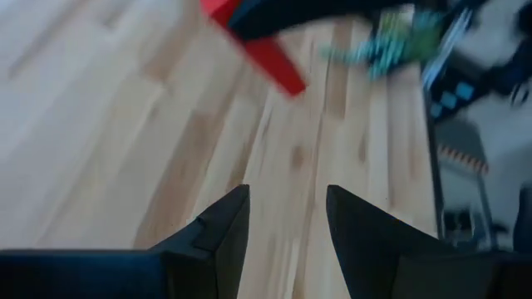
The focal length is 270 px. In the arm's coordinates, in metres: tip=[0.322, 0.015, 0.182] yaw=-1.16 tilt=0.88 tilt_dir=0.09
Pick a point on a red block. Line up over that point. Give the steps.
Red block: at (263, 49)
Going straight down, the gripper lands at: (208, 253)
Gap right in the image ≈ -0.020 m (measured parallel to the ground, though from here the point appears right of the landing spot)
Gap up in the image ≈ 0.060 m
Image right, in the arm's axes = (cos(yaw), sin(yaw)) = (cos(-1.16), sin(-1.16)) = (0.399, -0.917)
Image up, in the arm's axes = (-sin(yaw), cos(yaw)) = (0.917, 0.399)
Move = gap right · image right + gap up · image up = -0.020 · (0.399, -0.917) + 0.060 · (0.917, 0.399) = (0.047, 0.042) m
Goal = tip + move = (0.322, 0.015) + (0.047, 0.042) = (0.369, 0.057) m
Distance to move = √(0.047² + 0.042²) = 0.063 m
Lined up before the move (within 0.02 m)? 0.063 ≥ 0.02, so no
